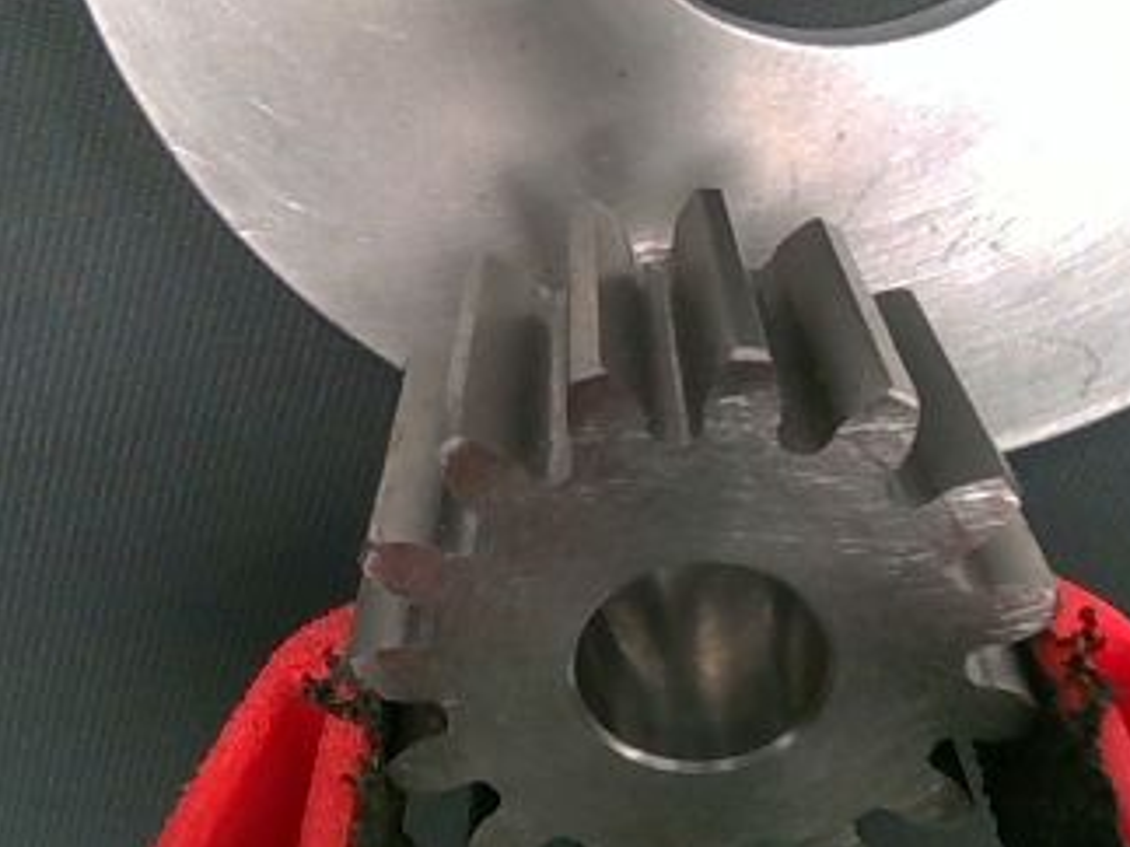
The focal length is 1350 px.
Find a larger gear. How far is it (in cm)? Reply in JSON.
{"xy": [718, 446], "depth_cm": 7.3}
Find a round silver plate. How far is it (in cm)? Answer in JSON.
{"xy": [369, 8], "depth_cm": 11.4}
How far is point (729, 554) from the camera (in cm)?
7.6
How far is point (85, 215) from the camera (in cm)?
12.8
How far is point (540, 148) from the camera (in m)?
0.119
